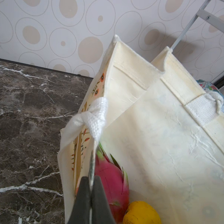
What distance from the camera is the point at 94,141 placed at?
9.0cm

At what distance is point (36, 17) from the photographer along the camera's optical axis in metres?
0.372

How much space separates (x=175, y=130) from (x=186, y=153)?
0.138 ft

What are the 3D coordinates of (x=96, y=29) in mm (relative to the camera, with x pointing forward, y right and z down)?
(455, -61, -282)

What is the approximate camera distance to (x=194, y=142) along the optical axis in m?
0.226

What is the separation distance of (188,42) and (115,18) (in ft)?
1.126

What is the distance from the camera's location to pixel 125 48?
0.149 metres

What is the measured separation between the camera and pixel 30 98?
0.368 meters

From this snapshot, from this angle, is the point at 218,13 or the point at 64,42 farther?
the point at 218,13

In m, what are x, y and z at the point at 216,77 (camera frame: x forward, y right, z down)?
(0.820, 0.574, -0.179)

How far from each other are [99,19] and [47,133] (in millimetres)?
398

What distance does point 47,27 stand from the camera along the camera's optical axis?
0.401 meters

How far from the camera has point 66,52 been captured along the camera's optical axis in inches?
19.05

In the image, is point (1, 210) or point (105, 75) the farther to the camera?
point (1, 210)

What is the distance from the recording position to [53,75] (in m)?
0.469

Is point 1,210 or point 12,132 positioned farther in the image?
point 12,132

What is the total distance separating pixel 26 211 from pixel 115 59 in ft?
1.029

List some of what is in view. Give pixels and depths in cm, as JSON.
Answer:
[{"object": "white handle strap", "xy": [96, 116], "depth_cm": 9.6}]
